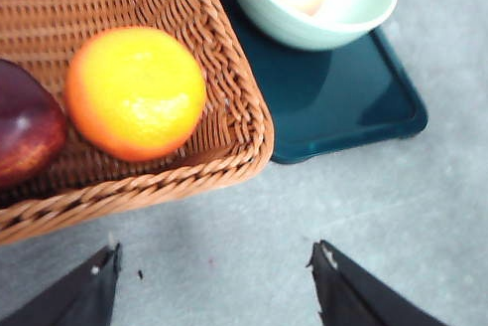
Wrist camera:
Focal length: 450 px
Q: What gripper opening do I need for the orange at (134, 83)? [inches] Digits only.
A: 2.9
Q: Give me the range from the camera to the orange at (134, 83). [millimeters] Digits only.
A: 229
